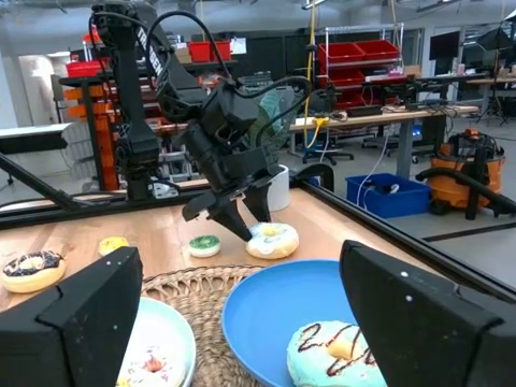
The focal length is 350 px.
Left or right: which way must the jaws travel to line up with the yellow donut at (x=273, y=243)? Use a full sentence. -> For alignment with the yellow donut at (x=273, y=243), the direction of travel is right.
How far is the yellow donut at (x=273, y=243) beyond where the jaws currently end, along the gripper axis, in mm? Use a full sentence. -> Looking down the gripper's axis, the fingertips are behind the yellow donut at (x=273, y=243) by 340 mm.
